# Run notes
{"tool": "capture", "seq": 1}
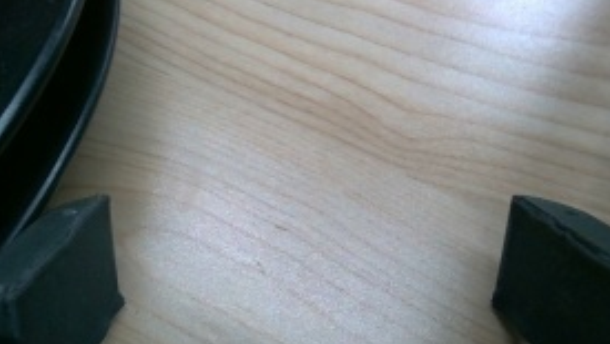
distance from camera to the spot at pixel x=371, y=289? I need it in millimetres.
102 millimeters or so.
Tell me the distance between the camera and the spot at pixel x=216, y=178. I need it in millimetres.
Close to 114 millimeters.
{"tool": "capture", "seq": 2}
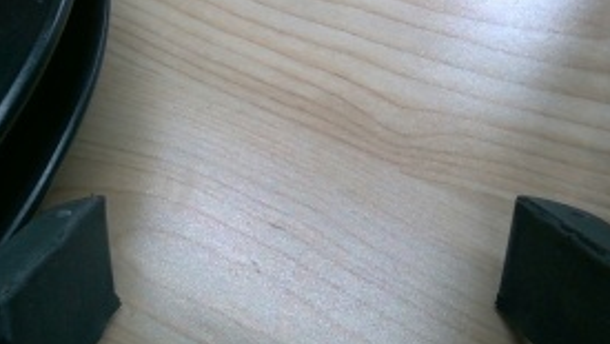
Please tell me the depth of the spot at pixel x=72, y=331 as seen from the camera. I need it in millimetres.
71 millimeters or so.
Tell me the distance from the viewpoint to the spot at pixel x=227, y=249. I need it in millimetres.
Maybe 105 millimeters.
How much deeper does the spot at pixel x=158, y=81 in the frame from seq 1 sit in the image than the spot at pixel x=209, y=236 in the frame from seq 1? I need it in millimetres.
The spot at pixel x=158, y=81 in the frame from seq 1 is 22 millimeters farther back.
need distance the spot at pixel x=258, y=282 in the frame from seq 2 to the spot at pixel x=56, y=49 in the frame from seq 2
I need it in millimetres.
Best guess: 62 millimeters.
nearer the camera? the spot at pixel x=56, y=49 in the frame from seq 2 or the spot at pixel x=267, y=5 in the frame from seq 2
Looks like the spot at pixel x=56, y=49 in the frame from seq 2.
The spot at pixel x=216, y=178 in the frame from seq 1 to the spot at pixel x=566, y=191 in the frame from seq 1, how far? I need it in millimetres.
Straight line: 83 millimeters.
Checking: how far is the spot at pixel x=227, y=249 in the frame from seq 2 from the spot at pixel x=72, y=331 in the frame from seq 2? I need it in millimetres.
Roughly 39 millimeters.
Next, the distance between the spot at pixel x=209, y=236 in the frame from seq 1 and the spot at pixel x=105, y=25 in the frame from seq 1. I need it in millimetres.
Straight line: 50 millimeters.
